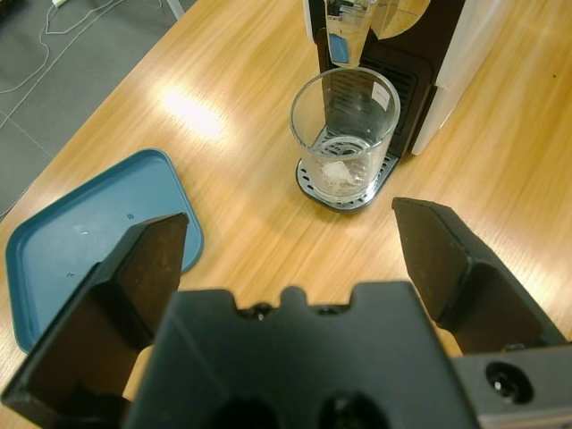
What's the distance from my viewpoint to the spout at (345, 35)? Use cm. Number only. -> 14
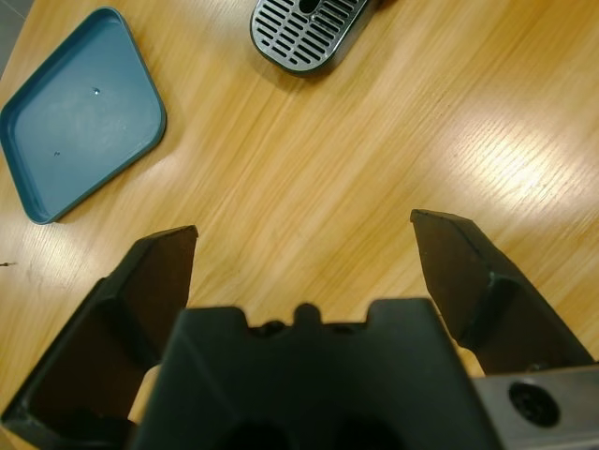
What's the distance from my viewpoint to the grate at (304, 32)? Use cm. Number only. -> 22
